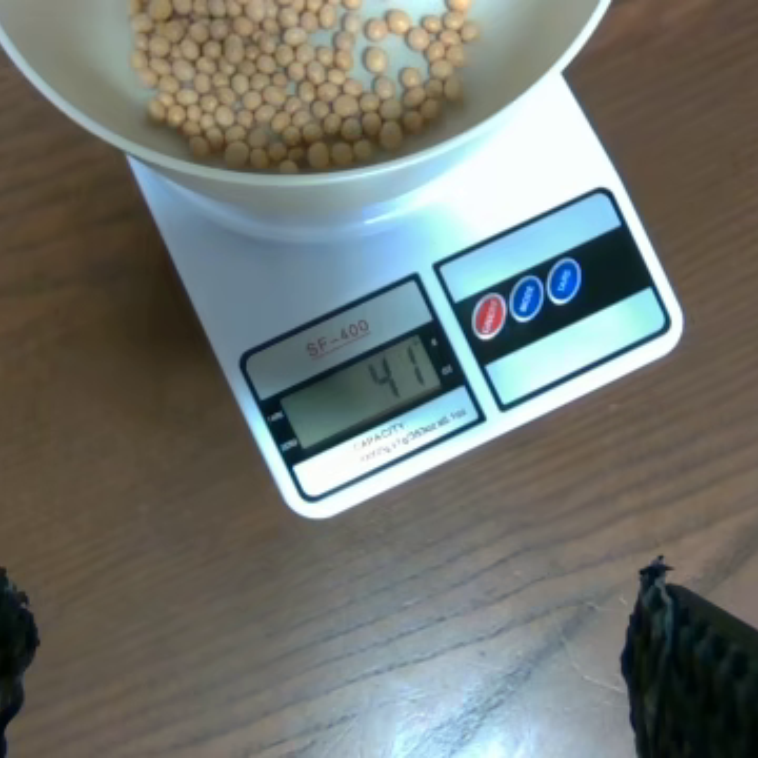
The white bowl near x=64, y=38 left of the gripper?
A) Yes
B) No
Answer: A) Yes
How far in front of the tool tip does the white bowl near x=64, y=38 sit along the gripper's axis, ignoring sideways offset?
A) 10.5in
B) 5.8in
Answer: B) 5.8in
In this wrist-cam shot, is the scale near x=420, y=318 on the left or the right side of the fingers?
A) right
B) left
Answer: A) right
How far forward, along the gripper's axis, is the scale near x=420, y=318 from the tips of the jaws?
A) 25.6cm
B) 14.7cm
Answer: B) 14.7cm
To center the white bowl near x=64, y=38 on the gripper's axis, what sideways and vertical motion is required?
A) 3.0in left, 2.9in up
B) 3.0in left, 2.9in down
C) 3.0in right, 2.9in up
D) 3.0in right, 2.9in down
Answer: A) 3.0in left, 2.9in up
